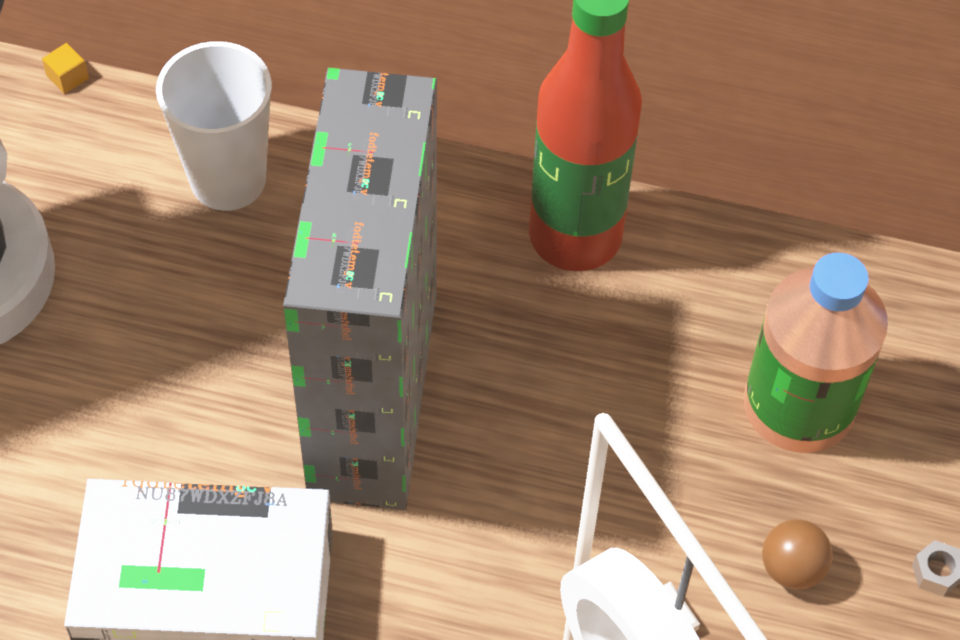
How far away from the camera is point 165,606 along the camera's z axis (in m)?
1.089

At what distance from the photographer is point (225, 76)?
1.253 m

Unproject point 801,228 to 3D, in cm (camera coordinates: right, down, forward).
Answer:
(20.6, -5.9, 128.8)

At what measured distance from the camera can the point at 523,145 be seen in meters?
1.675

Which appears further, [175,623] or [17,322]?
[17,322]

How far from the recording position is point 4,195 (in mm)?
1247

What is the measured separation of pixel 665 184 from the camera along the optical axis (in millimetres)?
1671

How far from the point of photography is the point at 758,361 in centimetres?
116.8

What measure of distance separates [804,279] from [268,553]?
33.5cm

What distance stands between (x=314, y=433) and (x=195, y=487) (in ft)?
0.253

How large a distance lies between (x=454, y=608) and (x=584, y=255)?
0.798ft

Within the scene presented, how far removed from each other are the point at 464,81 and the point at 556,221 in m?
0.420

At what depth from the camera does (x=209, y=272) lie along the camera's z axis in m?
1.262

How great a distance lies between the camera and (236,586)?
3.595ft

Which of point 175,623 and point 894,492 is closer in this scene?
point 175,623

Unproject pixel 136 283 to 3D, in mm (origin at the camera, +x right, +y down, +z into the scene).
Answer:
(-215, -23, 1257)

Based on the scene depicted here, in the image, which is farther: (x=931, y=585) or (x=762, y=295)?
(x=762, y=295)
